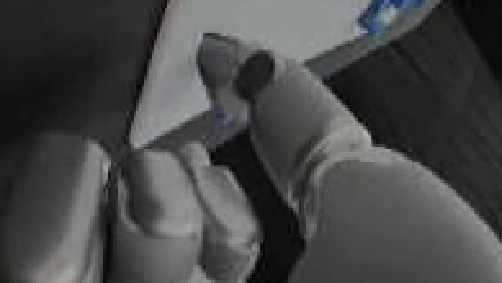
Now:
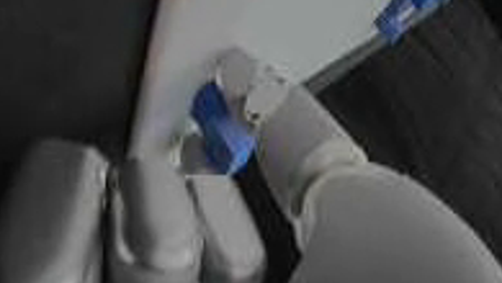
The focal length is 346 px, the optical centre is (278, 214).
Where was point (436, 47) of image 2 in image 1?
[419, 63]
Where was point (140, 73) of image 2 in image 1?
[160, 19]
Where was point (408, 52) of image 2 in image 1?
[392, 66]
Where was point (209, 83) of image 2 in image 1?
[214, 40]
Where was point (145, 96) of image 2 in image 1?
[163, 38]
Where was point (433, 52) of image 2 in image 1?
[417, 68]
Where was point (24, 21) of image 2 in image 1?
out of view
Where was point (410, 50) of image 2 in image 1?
[394, 63]
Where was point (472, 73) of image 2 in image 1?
[454, 90]
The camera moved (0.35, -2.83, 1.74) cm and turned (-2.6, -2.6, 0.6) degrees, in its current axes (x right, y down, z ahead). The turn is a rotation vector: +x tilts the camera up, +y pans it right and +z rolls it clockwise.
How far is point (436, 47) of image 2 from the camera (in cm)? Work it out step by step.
In image 1: (419, 63)
Lens distortion: too large to triangulate
Depth by eye ≈ 141.3 cm
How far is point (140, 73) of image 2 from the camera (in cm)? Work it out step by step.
In image 1: (160, 19)
Lens distortion: too large to triangulate
Depth by eye ≈ 9.9 cm
